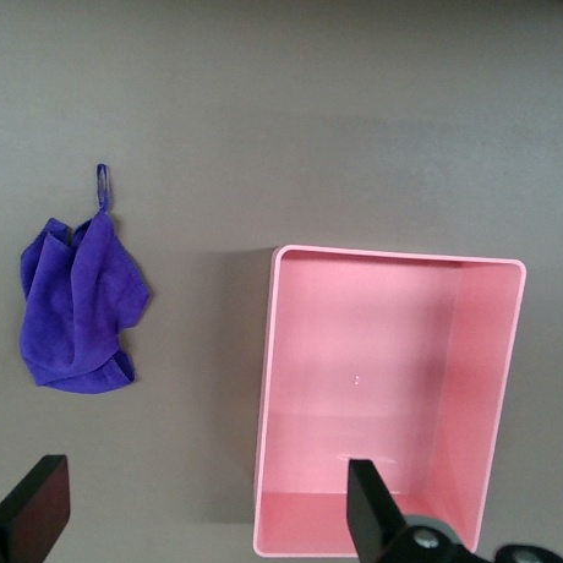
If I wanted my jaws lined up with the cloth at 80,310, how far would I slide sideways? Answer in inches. 6.2 to the left
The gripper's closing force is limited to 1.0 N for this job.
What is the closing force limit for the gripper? 1.0 N
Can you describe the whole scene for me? A crumpled purple cloth with a small hanging loop lies on a plain grey surface, to the left of an empty-looking pink rectangular bin. Dark gripper parts reach in from the bottom edge, and one of them overlaps the lower part of the bin.
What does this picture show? It shows a purple cloth and a pink rectangular bin on a grey surface, with parts of a black gripper at the bottom of the view.
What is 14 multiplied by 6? 84
